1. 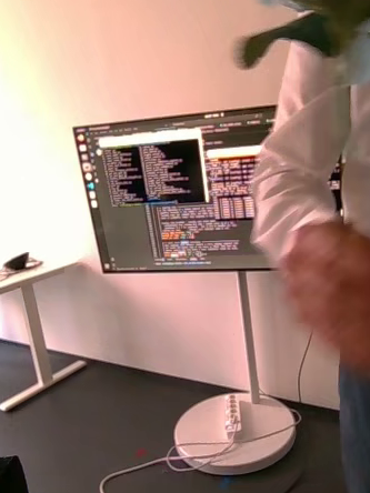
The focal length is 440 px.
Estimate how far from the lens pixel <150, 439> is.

6.7 ft

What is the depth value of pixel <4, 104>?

8.7 ft

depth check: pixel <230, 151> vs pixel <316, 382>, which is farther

pixel <316, 382>

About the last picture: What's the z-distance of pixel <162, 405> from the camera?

7.6 ft

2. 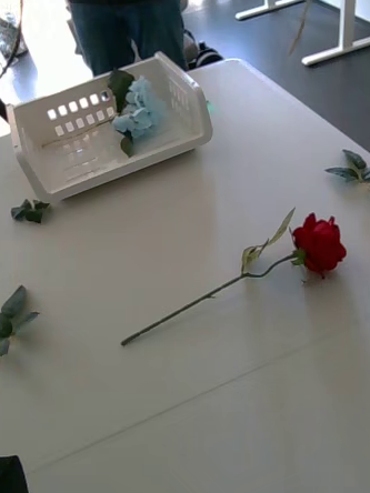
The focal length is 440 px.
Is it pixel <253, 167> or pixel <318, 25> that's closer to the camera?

pixel <253, 167>

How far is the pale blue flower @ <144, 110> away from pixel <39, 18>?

12.3 ft

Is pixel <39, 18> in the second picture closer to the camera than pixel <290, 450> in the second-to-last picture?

no

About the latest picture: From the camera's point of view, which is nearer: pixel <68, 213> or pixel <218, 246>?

pixel <218, 246>

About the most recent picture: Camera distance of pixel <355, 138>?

6.9 ft

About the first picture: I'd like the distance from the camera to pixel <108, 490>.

5.8 ft

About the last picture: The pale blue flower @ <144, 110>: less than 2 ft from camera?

no

